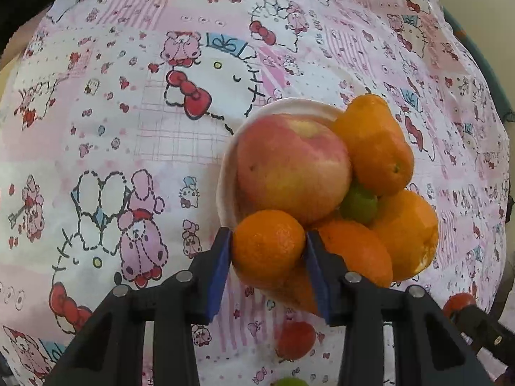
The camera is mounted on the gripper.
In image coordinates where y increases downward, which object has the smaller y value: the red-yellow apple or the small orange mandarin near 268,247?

the red-yellow apple

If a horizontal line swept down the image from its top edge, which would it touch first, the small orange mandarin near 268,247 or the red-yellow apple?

the red-yellow apple

